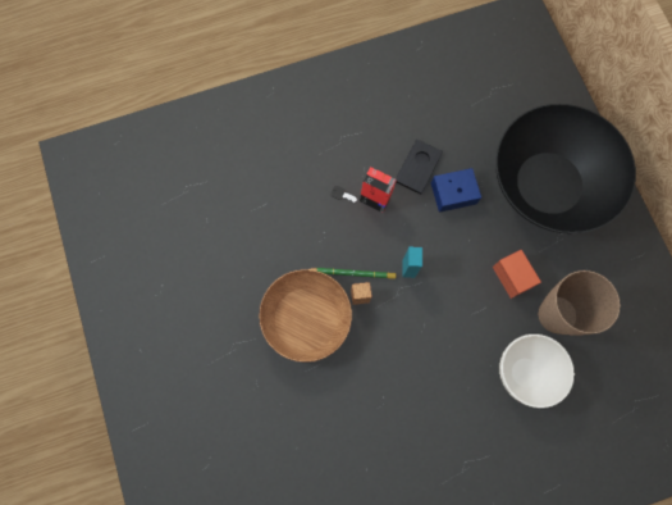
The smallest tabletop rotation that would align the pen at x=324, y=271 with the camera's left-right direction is 4 deg.
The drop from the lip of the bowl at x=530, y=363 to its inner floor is 2.1in.
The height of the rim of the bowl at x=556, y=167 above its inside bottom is 2.8in.
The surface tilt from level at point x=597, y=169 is 46 deg.
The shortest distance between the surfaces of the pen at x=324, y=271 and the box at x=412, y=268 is 0.4in.
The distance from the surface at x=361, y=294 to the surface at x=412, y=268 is 3.4in.
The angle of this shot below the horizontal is 76 deg.
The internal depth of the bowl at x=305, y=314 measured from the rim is 1.8in.
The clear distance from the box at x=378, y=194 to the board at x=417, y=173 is 1.2in.
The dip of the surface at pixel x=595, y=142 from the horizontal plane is 53 deg.
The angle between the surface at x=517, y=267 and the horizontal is 0 deg.
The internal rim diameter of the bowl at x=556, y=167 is 8.1in.
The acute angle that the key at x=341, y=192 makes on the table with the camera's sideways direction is 24 deg.
